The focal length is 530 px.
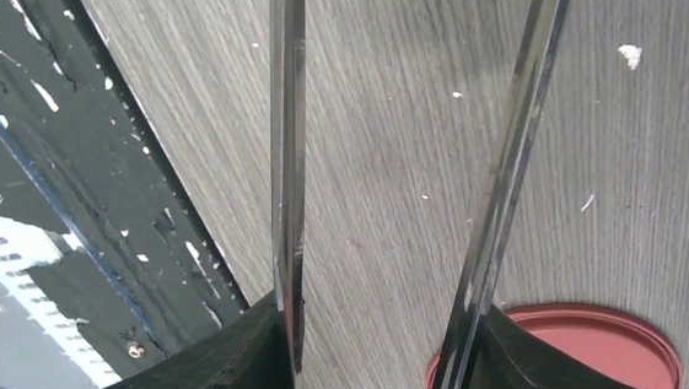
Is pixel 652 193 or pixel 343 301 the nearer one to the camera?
pixel 652 193

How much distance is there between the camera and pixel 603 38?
184mm

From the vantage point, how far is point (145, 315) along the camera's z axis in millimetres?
305

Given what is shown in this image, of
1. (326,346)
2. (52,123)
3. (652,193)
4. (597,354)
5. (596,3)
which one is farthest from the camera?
(326,346)

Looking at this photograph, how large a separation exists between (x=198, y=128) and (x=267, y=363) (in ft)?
0.489

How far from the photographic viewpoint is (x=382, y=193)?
0.775 ft

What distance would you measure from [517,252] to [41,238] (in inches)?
9.33

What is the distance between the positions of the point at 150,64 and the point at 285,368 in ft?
0.481

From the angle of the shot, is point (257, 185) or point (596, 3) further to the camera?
point (257, 185)

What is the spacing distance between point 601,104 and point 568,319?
0.375 ft

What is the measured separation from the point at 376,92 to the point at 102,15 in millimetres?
105

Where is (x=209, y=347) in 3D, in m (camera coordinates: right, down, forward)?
(-0.025, 0.028, 0.098)

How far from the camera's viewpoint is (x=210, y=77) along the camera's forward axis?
0.712ft

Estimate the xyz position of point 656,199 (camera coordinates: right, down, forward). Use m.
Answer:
(0.133, 0.002, 0.217)

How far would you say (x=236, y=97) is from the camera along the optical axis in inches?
8.66

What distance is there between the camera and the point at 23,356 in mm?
343

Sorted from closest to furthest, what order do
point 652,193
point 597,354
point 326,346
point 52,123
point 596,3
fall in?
1. point 596,3
2. point 652,193
3. point 52,123
4. point 597,354
5. point 326,346

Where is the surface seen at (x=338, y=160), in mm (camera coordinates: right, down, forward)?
(-2, -14, 229)

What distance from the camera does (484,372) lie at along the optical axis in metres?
0.098

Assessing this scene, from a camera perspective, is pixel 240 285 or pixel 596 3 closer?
pixel 596 3

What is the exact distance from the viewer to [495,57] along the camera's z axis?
19.4 cm

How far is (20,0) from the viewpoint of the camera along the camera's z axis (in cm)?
21.0

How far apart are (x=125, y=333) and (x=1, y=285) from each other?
0.070m
